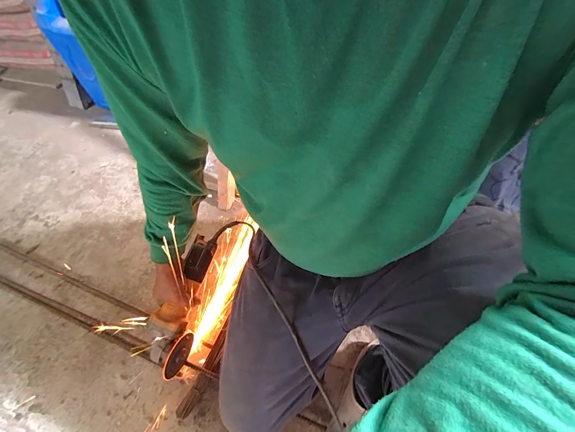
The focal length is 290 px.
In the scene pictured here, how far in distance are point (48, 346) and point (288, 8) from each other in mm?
877

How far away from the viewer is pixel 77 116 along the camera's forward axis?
126.0 cm

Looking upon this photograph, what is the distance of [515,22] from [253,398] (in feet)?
1.678

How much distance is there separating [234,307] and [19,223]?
0.876 m

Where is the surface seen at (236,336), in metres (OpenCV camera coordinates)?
(-0.084, 0.199, 0.472)

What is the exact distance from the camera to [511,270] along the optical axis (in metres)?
0.252

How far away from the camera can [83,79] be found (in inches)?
43.90

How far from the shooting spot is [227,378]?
0.467m

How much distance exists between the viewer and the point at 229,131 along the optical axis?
248 millimetres

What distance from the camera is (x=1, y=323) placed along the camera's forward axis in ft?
2.392

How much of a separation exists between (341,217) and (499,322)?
138 mm

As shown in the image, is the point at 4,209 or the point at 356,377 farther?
the point at 4,209

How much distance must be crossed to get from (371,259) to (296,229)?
0.086 m

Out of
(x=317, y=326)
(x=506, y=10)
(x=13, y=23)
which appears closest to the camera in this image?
(x=506, y=10)

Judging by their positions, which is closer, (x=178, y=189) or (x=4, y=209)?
(x=178, y=189)

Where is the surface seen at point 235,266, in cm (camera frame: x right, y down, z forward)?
(-13.6, 13.2, 75.7)

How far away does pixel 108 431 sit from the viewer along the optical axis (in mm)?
581

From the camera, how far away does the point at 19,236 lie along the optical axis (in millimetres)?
892

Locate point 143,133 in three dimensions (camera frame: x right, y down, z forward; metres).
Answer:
(-0.175, -0.101, 0.358)

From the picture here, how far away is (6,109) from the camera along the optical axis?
1345 mm

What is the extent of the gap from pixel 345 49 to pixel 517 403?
19.9 cm

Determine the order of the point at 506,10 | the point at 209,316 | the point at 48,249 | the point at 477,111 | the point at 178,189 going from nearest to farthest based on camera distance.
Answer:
the point at 506,10
the point at 477,111
the point at 178,189
the point at 209,316
the point at 48,249

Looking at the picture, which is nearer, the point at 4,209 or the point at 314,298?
the point at 314,298
